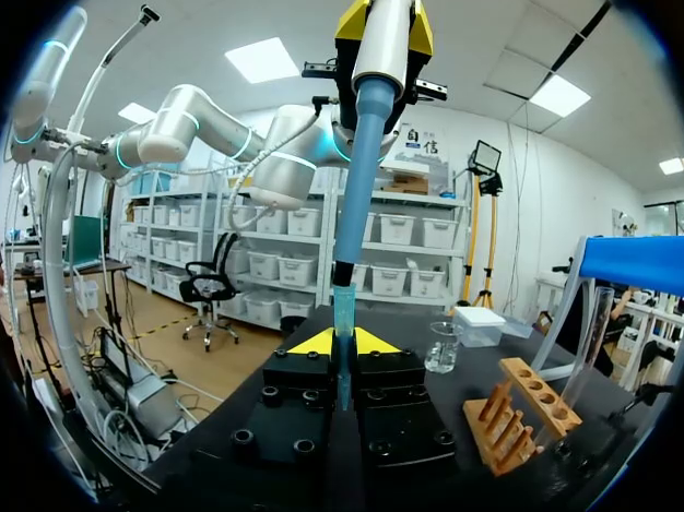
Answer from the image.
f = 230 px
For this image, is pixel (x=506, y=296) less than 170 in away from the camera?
Yes.

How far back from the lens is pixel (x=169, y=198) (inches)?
About 102.3 in.

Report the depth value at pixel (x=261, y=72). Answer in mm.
About 1698 mm.

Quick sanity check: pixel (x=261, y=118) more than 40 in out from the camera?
Yes.

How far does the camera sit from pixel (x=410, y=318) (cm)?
About 66.9 cm.

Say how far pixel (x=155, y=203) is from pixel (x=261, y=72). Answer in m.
About 2.353 m.

